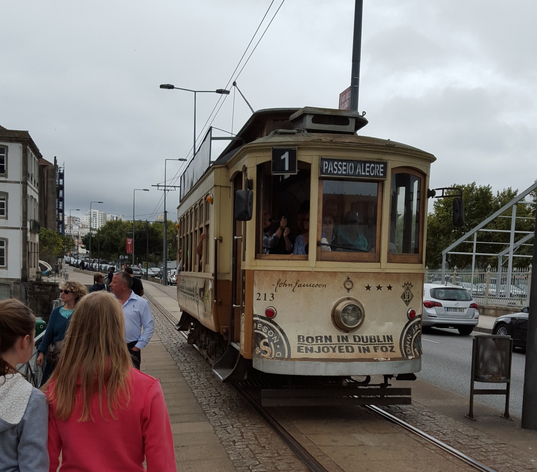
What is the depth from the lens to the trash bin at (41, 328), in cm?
1127.3
